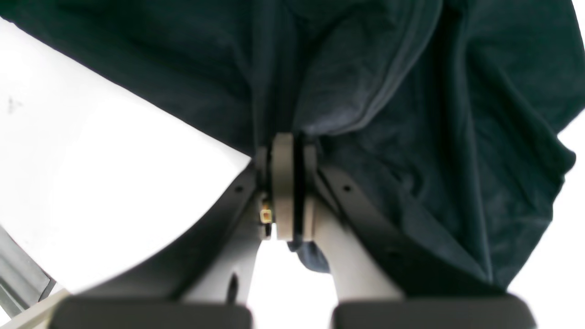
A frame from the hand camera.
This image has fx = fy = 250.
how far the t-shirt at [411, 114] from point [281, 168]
About 11.3 cm.

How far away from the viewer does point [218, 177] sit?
About 20.8 cm.

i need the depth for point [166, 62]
About 16.7 cm.

